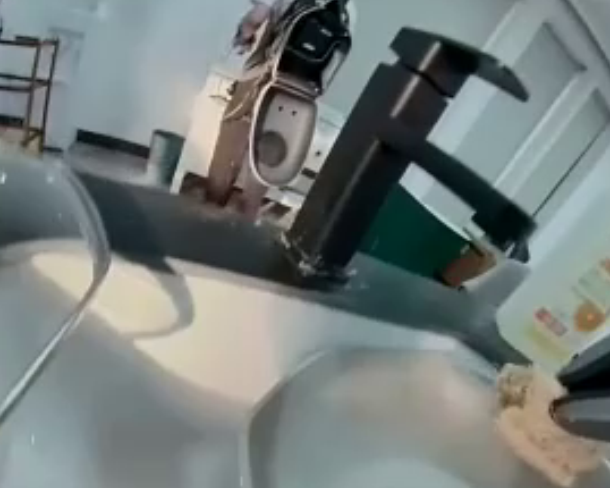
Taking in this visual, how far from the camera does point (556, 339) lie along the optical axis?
322 mm

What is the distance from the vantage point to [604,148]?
3034mm

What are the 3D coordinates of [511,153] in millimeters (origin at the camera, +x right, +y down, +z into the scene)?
(1903, -953, 3050)

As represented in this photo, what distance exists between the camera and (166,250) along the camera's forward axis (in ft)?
0.68

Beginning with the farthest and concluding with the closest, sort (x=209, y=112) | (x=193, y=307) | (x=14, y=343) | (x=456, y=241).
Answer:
(x=456, y=241)
(x=209, y=112)
(x=193, y=307)
(x=14, y=343)

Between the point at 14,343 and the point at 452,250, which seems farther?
the point at 452,250

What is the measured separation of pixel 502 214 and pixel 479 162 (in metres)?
3.35

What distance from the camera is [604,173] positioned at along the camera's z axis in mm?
3102

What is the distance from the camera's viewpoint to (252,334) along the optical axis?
230mm

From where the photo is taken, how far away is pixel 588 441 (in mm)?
149

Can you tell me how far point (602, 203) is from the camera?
1.006ft

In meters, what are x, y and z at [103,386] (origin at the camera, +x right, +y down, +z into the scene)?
(-0.125, 0.079, 0.179)

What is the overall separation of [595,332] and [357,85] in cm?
265.3

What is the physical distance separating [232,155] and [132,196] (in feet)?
5.49

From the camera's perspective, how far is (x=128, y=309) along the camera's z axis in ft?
0.64

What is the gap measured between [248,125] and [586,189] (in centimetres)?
357.3

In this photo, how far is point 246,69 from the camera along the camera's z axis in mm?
1677

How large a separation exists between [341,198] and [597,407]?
0.697ft

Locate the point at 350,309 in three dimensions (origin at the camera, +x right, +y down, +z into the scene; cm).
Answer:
(3.5, 4.9, 25.7)

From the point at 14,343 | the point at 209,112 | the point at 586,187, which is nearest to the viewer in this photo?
the point at 14,343

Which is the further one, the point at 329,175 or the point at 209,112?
the point at 209,112

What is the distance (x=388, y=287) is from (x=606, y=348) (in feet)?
0.62

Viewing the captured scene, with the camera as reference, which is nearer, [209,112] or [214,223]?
[214,223]
